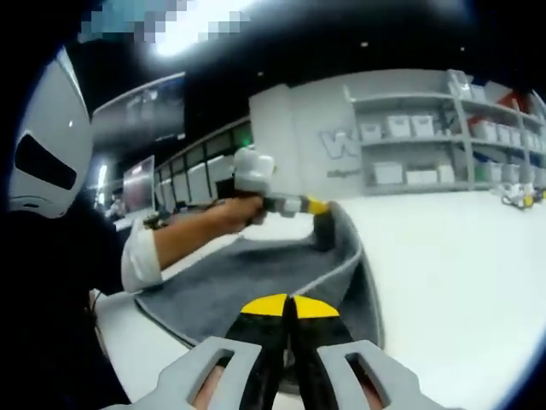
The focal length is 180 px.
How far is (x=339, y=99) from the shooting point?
94.54 inches

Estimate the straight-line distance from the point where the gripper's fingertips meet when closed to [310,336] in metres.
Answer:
0.061

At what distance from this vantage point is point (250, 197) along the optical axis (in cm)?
32.5

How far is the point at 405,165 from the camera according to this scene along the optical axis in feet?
7.128

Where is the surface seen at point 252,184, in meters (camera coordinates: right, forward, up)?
(-0.057, 0.312, 0.049)

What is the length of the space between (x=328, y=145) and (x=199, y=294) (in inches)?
111.32

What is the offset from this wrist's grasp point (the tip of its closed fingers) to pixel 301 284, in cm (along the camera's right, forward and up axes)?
(1.4, 12.7, -5.2)

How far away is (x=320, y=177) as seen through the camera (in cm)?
284.3

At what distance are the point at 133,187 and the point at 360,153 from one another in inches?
83.11

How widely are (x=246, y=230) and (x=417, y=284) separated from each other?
0.599 m

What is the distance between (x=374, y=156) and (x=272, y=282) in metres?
2.680

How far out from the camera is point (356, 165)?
8.357 feet

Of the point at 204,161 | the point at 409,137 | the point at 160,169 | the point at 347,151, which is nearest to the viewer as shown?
the point at 409,137

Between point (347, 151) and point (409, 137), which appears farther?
point (347, 151)

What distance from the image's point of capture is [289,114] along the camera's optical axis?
2658 millimetres

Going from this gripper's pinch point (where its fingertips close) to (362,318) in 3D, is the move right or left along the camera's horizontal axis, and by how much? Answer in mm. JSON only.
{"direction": "right", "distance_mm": 67}

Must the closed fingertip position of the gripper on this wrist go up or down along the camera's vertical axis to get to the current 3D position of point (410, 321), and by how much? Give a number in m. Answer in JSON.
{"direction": "down", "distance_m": 0.063}

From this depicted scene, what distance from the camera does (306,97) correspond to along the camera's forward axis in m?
2.629

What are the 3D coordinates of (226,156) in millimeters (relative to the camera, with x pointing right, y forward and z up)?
(-1417, 4111, 1372)

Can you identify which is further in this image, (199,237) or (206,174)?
(206,174)

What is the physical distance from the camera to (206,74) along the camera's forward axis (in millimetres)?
2035

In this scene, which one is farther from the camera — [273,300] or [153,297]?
[153,297]

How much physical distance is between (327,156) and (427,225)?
8.306 ft

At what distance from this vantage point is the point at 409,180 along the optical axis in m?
1.902

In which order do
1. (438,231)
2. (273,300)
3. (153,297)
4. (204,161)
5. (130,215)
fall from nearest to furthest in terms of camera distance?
(273,300) → (153,297) → (438,231) → (130,215) → (204,161)

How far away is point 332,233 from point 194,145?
17.430 ft

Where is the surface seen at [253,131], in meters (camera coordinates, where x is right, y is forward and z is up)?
(-0.550, 2.976, 1.447)
